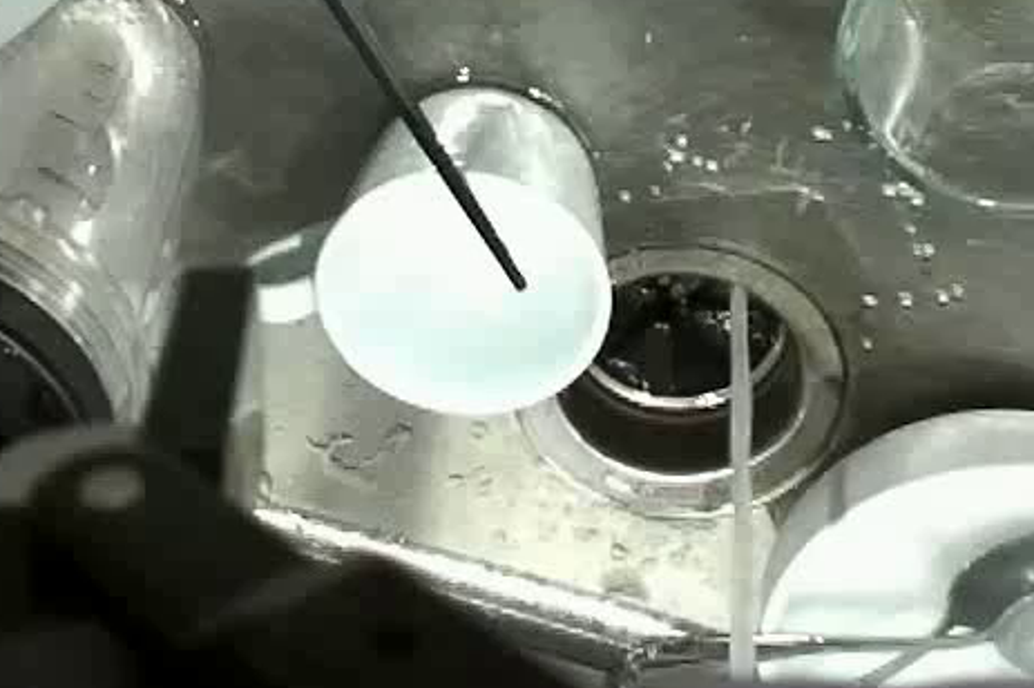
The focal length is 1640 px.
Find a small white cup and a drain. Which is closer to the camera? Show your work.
Small white cup: at (458, 342), depth ≈ 49.8 cm
Drain: at (628, 432), depth ≈ 60.9 cm
Comparison: 49.8 < 60.9
Answer: small white cup
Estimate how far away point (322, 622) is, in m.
0.094
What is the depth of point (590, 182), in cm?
51.5
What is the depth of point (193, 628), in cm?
9.6
